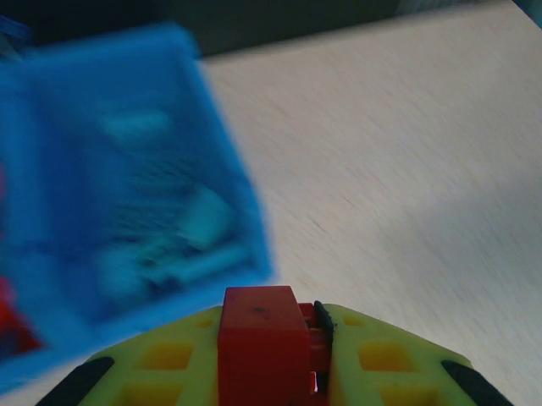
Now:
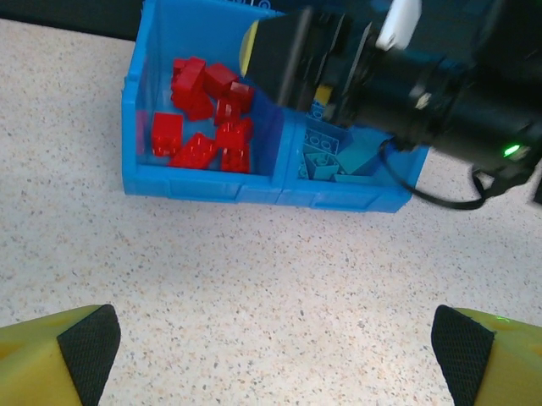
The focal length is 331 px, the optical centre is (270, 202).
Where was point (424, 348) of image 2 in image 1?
out of view
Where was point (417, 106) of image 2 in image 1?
moved
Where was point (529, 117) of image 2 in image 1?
moved
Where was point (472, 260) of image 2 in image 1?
[386, 293]
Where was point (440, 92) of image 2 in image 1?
moved
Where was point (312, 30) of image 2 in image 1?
out of view
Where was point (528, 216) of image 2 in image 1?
[462, 191]
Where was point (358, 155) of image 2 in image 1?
[196, 215]
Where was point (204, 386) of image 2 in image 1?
out of view
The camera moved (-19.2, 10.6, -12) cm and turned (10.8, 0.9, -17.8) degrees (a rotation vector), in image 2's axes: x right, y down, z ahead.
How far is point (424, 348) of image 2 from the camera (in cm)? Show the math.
Match in image 1: out of view, so can't triangulate
Estimated depth ≈ 33.9 cm
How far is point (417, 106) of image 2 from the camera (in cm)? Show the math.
Match in image 1: it moved, so can't triangulate
Estimated depth ≈ 20.2 cm
